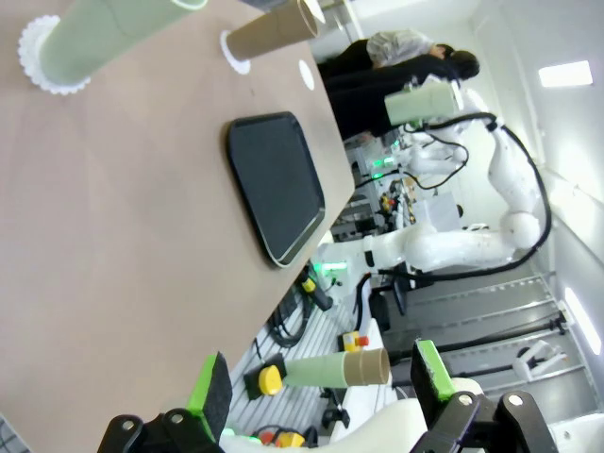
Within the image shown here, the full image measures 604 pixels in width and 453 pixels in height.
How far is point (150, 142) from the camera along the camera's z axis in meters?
0.370

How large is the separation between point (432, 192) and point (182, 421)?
9.353 feet

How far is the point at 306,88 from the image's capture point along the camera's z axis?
3.112 feet

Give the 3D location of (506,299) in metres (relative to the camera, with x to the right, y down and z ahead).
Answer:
(2.579, 0.844, 3.733)

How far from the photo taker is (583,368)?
224.2 centimetres

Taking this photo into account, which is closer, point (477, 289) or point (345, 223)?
point (345, 223)

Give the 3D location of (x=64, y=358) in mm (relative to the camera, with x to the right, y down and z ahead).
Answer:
(-196, 104, 225)

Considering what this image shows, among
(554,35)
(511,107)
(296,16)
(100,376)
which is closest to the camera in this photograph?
(100,376)

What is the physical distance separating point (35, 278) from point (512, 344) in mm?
3993

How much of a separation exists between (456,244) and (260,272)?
0.680 meters

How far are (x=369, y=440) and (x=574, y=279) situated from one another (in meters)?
4.087

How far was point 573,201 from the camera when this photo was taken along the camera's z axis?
2.812 meters

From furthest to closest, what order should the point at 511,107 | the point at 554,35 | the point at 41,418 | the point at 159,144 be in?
the point at 511,107 > the point at 554,35 > the point at 159,144 > the point at 41,418

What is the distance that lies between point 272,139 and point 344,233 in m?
2.159

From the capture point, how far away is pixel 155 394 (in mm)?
302

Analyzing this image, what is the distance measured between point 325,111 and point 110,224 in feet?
2.937

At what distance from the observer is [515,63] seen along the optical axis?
3.206 m

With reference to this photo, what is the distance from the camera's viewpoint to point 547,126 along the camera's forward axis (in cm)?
299.2

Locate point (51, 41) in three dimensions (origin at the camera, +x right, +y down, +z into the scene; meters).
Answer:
(-0.227, -0.174, 0.218)

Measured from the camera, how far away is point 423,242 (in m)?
0.976

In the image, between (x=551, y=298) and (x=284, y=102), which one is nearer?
(x=284, y=102)

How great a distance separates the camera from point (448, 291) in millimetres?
4335

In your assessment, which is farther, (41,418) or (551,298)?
(551,298)
